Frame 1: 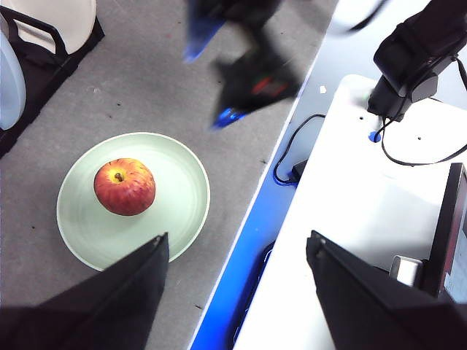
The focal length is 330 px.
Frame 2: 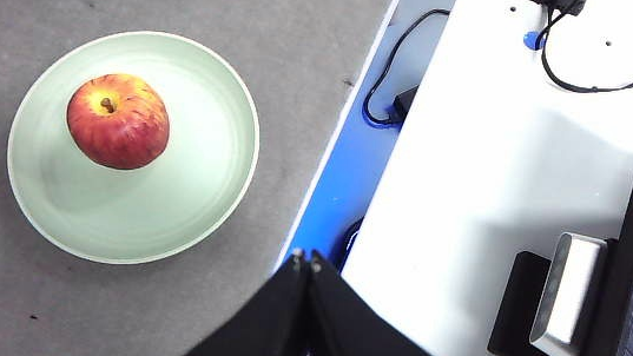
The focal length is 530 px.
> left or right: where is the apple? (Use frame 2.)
Left.
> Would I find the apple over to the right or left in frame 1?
Left.
